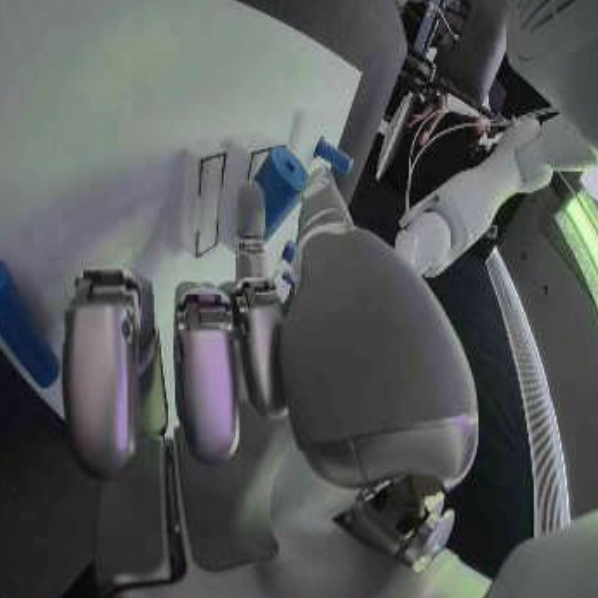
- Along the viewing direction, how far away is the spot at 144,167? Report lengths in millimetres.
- Depth: 86 millimetres.
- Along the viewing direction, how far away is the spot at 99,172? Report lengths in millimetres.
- Depth: 68 millimetres.
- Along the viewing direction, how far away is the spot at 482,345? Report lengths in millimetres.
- Depth: 1514 millimetres.
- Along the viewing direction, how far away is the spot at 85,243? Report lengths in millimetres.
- Depth: 76 millimetres.
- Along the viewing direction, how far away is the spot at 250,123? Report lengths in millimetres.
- Depth: 135 millimetres.
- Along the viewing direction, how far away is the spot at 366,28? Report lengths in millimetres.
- Depth: 201 millimetres.
